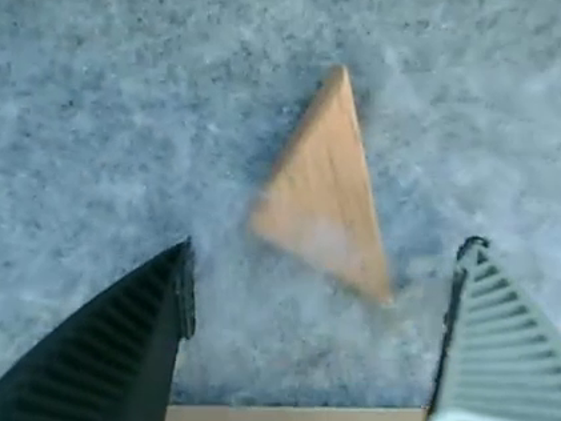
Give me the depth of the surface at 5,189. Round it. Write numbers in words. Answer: Eleven centimetres.
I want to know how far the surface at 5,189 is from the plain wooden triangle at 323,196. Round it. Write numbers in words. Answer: Six centimetres.
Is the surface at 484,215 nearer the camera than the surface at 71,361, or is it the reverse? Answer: The surface at 71,361.
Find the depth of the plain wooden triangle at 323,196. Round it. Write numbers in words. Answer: Eleven centimetres.
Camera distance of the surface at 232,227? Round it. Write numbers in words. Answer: Twelve centimetres.
